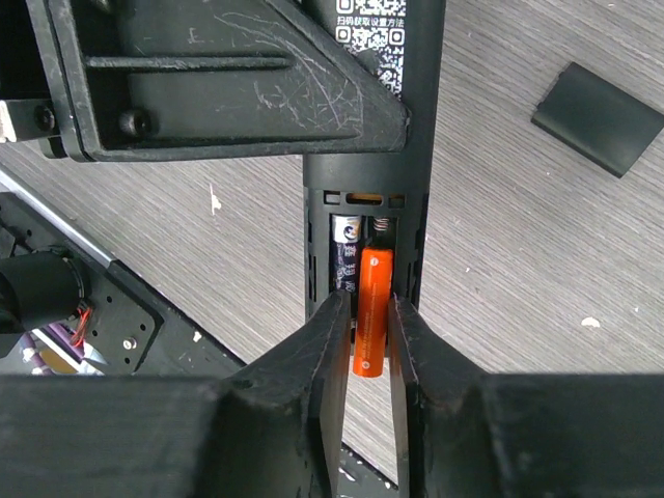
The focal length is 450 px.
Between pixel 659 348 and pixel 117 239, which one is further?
pixel 117 239

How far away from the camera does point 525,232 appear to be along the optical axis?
27.2 centimetres

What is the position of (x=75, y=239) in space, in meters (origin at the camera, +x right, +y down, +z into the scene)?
(-0.227, -0.009, 0.422)

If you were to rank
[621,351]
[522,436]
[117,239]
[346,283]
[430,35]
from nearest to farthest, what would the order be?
[522,436], [430,35], [346,283], [621,351], [117,239]

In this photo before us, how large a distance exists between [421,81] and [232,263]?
10.50 inches

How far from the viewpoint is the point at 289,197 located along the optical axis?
0.332 meters

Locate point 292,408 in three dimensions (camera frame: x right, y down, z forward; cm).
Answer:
(-0.5, 2.1, 5.8)

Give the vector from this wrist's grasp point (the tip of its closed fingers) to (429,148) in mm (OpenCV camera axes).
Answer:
(17, -47, -17)

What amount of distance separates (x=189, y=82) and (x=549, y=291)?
0.793 feet

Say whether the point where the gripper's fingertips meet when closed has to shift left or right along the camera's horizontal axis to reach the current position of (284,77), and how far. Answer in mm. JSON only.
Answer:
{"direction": "left", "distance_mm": 24}

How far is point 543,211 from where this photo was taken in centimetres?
26.6

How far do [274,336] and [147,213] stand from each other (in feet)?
0.482

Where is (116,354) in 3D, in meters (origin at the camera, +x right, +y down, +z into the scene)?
(-0.190, 0.094, 0.417)

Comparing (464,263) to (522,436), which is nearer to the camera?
(522,436)

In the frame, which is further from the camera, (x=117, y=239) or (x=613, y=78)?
(x=117, y=239)

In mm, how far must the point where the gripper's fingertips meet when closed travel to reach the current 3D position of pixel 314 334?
48

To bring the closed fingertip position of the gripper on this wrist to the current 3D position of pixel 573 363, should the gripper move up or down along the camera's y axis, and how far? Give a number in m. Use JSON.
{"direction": "down", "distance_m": 0.057}

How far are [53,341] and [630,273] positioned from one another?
49.9cm

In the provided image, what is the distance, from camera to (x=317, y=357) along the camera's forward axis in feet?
0.295

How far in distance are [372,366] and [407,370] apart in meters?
0.063

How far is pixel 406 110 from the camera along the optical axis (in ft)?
0.399

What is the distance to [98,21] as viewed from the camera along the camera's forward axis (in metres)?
0.113

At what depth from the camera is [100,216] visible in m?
0.407

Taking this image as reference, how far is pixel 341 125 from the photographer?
12.3 cm

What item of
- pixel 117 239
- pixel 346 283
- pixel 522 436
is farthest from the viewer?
pixel 117 239

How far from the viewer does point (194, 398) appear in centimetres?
3.7

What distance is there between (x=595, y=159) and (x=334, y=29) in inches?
7.67
